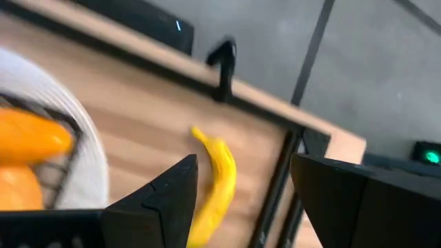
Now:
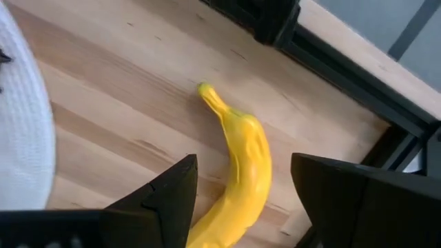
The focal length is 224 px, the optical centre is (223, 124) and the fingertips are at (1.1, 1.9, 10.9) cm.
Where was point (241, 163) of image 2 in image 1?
[221, 166]
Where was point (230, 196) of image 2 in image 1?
[218, 186]
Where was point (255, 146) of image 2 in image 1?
[226, 155]
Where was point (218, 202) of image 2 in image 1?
[211, 192]
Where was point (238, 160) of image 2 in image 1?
[219, 164]
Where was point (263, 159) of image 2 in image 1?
[231, 162]
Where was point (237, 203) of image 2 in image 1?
[221, 191]
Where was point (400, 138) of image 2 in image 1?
[291, 137]
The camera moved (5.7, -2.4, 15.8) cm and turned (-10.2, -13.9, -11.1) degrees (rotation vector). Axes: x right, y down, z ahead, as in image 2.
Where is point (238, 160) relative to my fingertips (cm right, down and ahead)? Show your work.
In image 1: (219, 164)
Lens distortion: small
Corrected for the turn = (219, 164) rotated by (10.2, 13.9, 11.1) degrees = (270, 128)
Shift in x = 270 - 238 = 32 px
Pixels from centre = 270 - 223 = 47 px
Depth = (focal length * move right - pixels from centre * move ahead) / shift = (224 * 5.7 - 47 * 15.8) / 32 = (1276.8 - 742.6) / 32 = 534.2 / 32 = 16.7 cm
Right of the camera = (x - centre x) * depth / focal length = (238 - 223) * 16.7 / 224 = 1.1 cm
Down from the camera = (y - centre y) * depth / focal length = (160 - 124) * 16.7 / 224 = 2.7 cm
Offset = (right, down, depth) - fingertips = (1.1, 2.7, 16.7) - (1.1, 1.9, 10.9) = (0.0, 0.8, 5.8) cm
Between the fingers? no
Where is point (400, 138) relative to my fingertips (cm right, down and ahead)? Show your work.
In image 1: (291, 137)
Lens distortion: small
Corrected for the turn = (291, 137) rotated by (10.2, 13.9, 11.1) degrees = (356, 116)
Shift in x = 356 - 400 = -44 px
Pixels from centre = 356 - 223 = 133 px
Depth = (focal length * move right - pixels from centre * move ahead) / shift = (224 * 5.7 - 133 * 15.8) / (-44) = (1276.8 - 2101.4) / (-44) = -824.6 / (-44) = 18.7 cm
Right of the camera ≈ 15.1 cm
Down from the camera ≈ 1.2 cm
Offset = (right, down, depth) - fingertips = (15.1, 1.2, 18.7) - (1.1, 1.9, 10.9) = (14.0, -0.7, 7.8) cm
Between the fingers? no
